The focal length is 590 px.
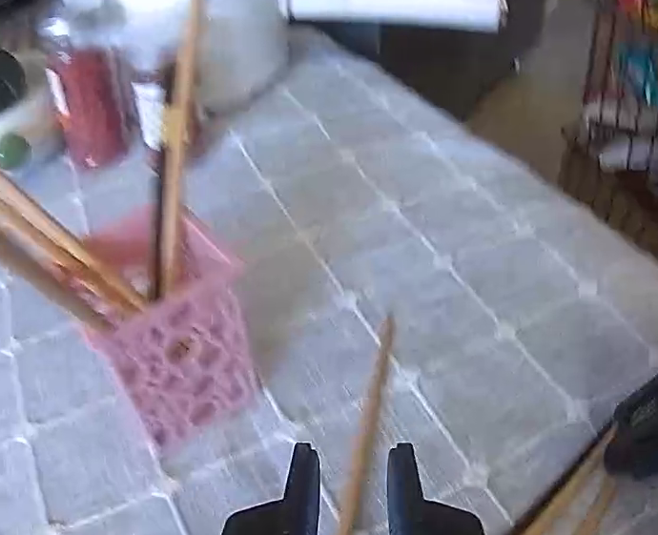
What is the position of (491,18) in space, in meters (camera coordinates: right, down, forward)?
(0.151, -0.240, 0.510)

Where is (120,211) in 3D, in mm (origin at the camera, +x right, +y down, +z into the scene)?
(-167, -47, 450)

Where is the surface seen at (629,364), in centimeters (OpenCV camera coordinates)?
(18.3, 5.7, 32.0)

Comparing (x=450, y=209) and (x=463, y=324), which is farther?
(x=450, y=209)

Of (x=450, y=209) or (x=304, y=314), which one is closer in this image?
(x=304, y=314)

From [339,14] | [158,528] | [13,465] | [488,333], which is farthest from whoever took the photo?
[339,14]

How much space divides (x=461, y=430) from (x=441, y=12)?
0.396 metres

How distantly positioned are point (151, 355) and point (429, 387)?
15.6 centimetres

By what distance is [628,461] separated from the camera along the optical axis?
24.8cm

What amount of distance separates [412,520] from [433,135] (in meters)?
0.453

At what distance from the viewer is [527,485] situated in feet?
0.891

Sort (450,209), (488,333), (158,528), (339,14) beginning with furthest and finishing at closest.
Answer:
(339,14)
(450,209)
(488,333)
(158,528)

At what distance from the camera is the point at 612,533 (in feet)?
0.801

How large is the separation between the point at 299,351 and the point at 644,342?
0.217m

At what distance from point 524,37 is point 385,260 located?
3.628 feet

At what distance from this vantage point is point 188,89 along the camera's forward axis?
0.275m

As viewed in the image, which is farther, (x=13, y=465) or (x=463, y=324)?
(x=463, y=324)

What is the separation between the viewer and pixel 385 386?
0.324 m

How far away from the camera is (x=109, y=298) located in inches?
10.88

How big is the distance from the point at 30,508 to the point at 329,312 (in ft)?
0.709

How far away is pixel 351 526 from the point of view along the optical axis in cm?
26.4

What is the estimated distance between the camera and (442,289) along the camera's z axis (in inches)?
14.83

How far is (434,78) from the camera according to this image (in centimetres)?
90.3
